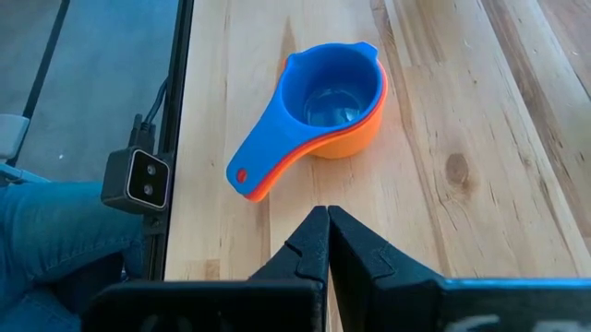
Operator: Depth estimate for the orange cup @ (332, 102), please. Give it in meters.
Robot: Roughly 0.26m.
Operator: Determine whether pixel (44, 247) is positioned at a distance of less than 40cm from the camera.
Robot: No.
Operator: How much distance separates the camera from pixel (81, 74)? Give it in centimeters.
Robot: Roughly 163cm.
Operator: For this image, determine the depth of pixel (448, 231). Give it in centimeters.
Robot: Roughly 22cm.
